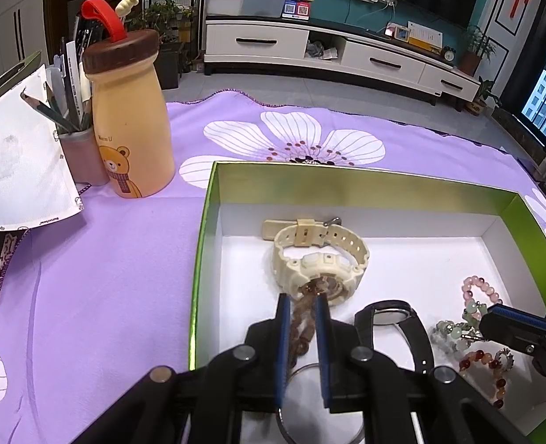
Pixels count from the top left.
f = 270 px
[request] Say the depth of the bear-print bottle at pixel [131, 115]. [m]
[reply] 0.177 meters
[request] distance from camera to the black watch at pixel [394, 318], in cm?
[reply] 16.0 centimeters
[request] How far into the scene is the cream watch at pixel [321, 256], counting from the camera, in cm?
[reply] 15.7 centimeters
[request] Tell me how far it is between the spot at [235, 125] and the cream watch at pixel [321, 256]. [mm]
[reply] 223 millimeters
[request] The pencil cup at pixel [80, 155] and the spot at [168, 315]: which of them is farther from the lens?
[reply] The pencil cup at pixel [80, 155]
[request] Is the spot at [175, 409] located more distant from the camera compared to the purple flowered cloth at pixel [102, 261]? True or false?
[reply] False
